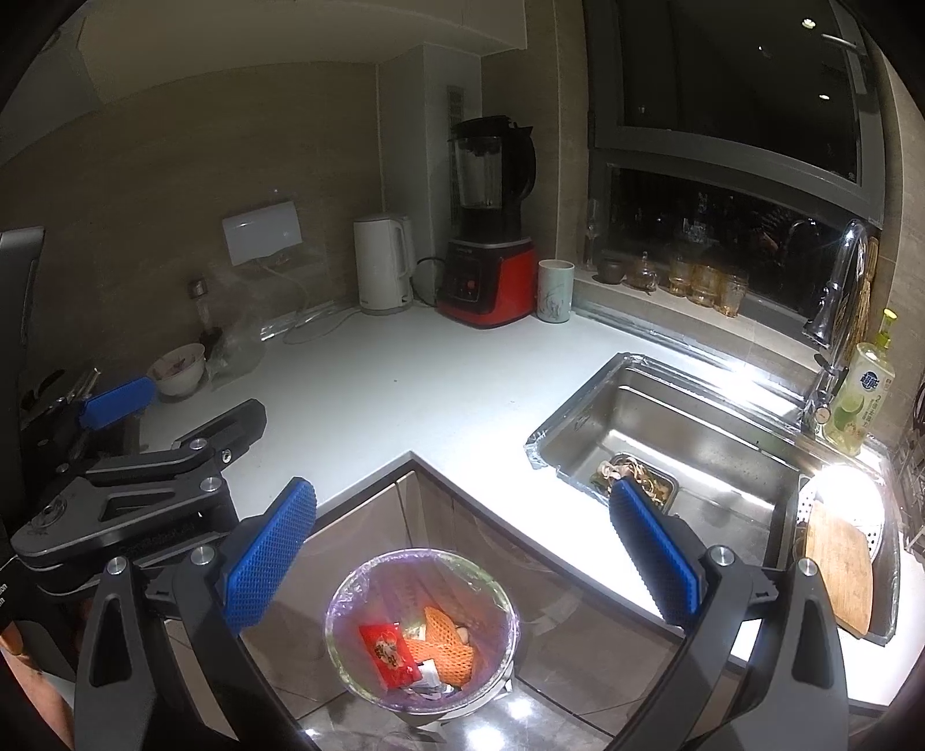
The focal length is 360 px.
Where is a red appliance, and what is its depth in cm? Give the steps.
Pixel: (489, 282)
Edges: (487, 245), (487, 327)
Apparent size = 327 - 245 = 82 px
True size ≈ 18.4 cm
Depth = focal length × true size / apparent size = 360 × 18.4 / 82 = 80.8 cm
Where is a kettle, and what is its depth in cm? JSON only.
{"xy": [383, 244], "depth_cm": 80.9}
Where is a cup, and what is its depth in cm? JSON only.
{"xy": [557, 275], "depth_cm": 75.9}
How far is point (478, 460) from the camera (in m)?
0.471
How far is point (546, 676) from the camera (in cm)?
55.5
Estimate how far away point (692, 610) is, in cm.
5.4
